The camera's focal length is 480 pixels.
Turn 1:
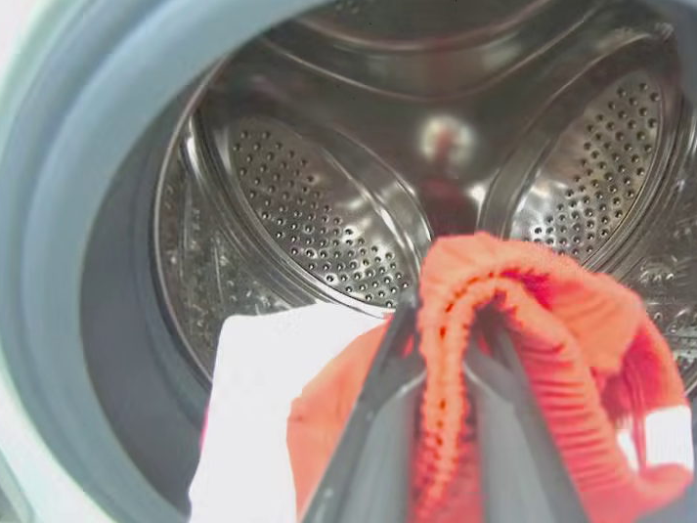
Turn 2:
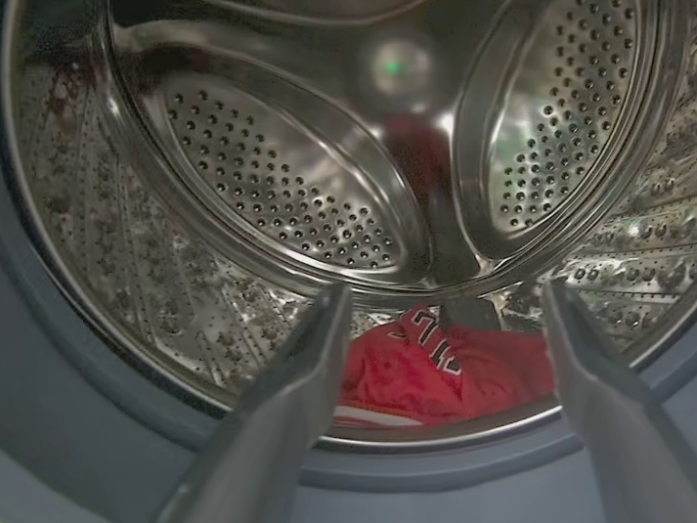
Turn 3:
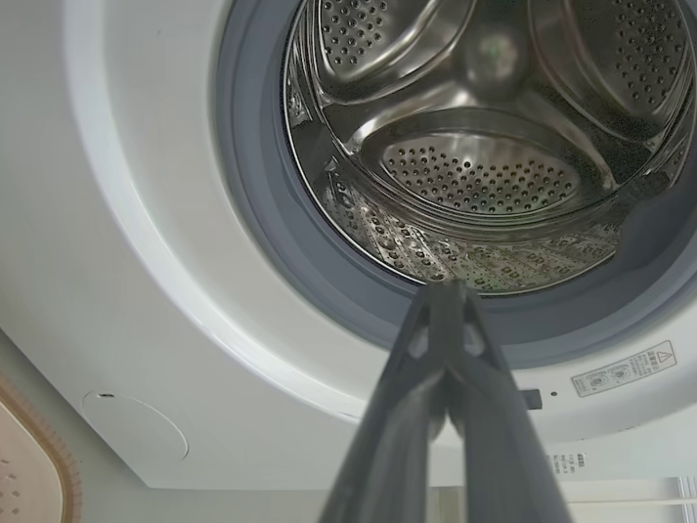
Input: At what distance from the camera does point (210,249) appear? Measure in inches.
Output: 15.6
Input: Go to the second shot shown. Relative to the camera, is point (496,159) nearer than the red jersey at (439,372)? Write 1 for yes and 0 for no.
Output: 0
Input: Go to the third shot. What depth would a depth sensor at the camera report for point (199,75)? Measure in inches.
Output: 12.7
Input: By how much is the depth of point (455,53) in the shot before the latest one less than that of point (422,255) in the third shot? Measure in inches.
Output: 10.2
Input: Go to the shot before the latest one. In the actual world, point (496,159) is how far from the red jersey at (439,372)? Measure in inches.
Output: 10.0
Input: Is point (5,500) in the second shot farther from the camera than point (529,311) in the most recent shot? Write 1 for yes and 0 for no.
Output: 0
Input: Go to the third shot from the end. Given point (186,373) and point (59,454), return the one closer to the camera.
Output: point (59,454)
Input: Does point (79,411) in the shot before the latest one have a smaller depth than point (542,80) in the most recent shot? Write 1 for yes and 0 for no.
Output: 1
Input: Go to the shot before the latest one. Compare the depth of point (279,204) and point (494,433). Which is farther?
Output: point (279,204)
